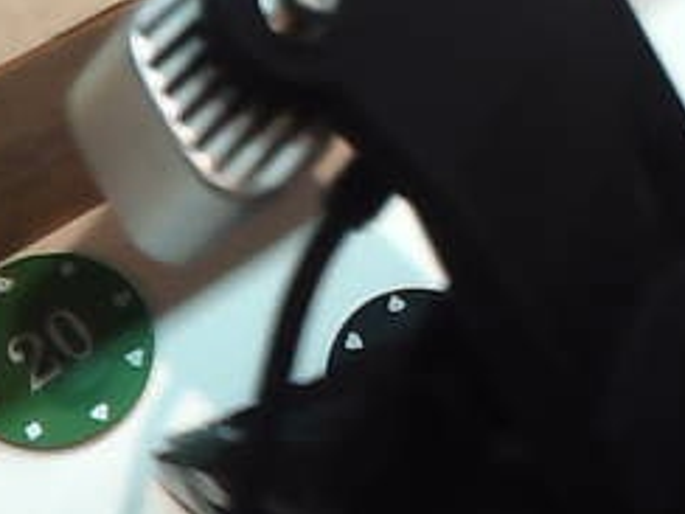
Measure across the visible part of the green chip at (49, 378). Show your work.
Real size: about 3.7 cm
Endpoints: (49, 257), (49, 447)
Size in pixels = 447 - 257 = 190 px
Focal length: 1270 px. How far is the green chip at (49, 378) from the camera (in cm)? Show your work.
Depth = focal length * real size / size in pixels = 1270 * 3.7 / 190 = 24.7 cm
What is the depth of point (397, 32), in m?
0.127
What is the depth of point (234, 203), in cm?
12.3
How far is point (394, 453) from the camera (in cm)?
16.8
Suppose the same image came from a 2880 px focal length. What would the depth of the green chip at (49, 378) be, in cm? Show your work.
Depth = focal length * real size / size in pixels = 2880 * 3.7 / 190 = 56.1 cm
